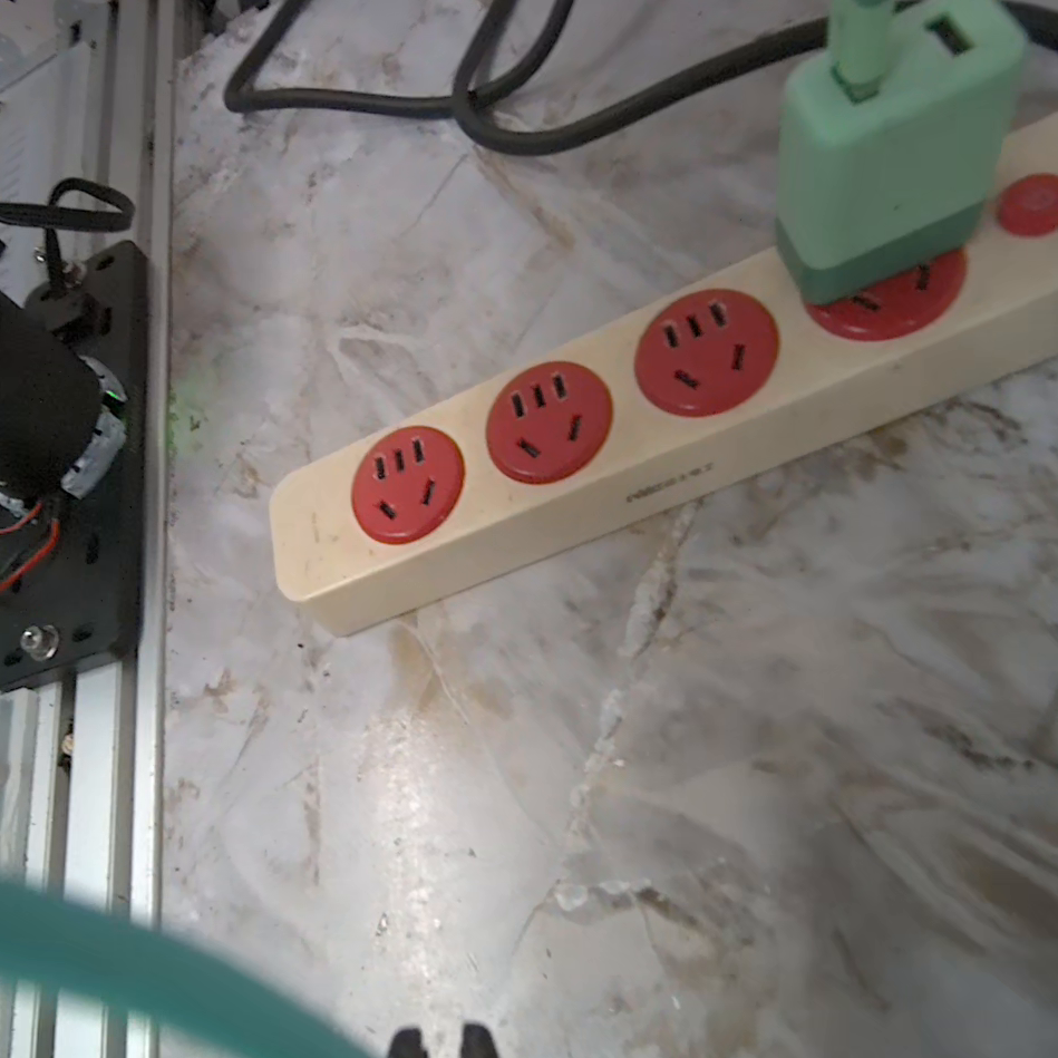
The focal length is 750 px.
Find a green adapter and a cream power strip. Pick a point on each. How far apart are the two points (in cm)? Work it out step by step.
Green adapter: pixel (899, 107), depth ≈ 14.9 cm
Cream power strip: pixel (720, 381), depth ≈ 19.6 cm
Difference in the image plane ≈ 4.1 cm
Depth difference = 19.6 - 14.9 = 4.7 cm
Straight-line distance = √(difference in the image plane² + depth difference²) = √(4.1² + 4.7²) = 6.2 cm
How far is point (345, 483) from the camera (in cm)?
23.4
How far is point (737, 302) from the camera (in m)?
0.200
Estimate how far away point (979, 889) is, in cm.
16.8
